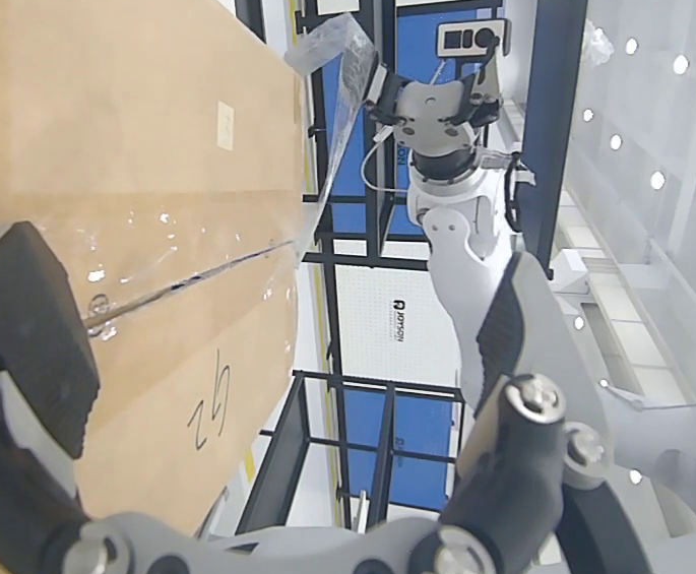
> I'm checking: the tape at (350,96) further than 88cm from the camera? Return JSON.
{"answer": false}
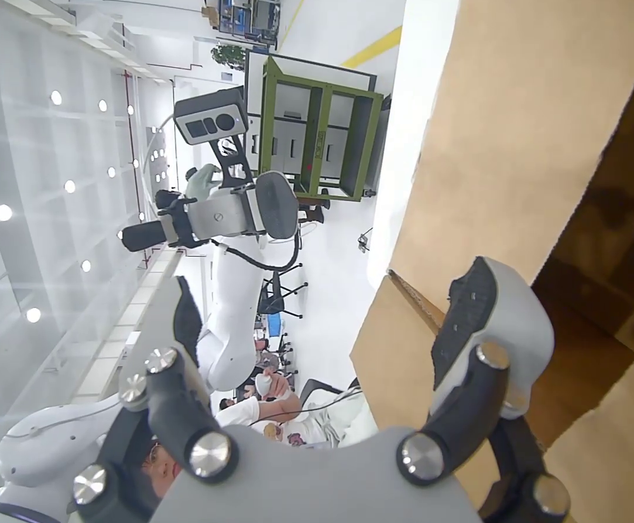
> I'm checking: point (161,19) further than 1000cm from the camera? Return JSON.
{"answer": false}
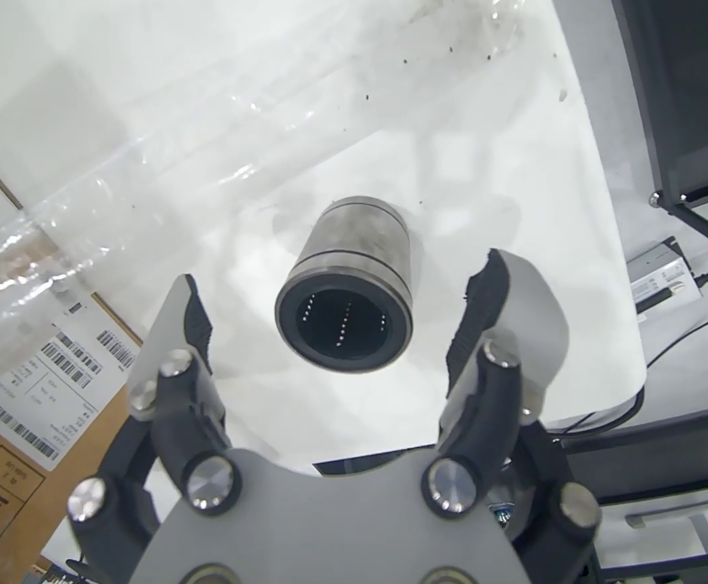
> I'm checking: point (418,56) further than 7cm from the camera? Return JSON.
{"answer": true}
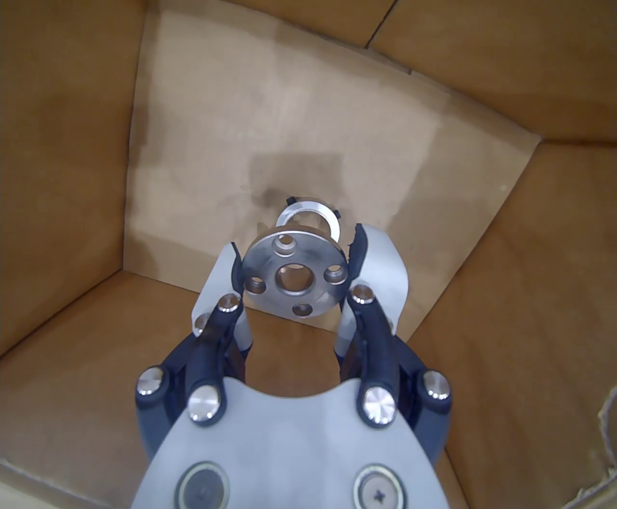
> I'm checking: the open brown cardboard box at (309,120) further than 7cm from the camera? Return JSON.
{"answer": true}
